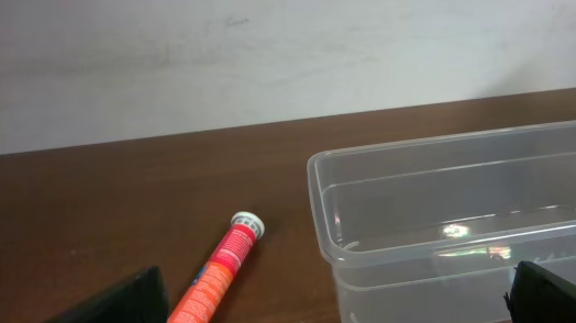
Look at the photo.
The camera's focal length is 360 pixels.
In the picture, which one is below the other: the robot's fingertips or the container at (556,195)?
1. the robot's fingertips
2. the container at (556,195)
1. the robot's fingertips
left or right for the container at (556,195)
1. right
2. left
1. right
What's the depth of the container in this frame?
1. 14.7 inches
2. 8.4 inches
1. 14.7 inches
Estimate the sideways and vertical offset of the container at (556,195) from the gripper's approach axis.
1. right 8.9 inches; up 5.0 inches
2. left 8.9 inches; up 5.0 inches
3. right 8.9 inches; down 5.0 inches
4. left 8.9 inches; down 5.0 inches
3. right 8.9 inches; down 5.0 inches
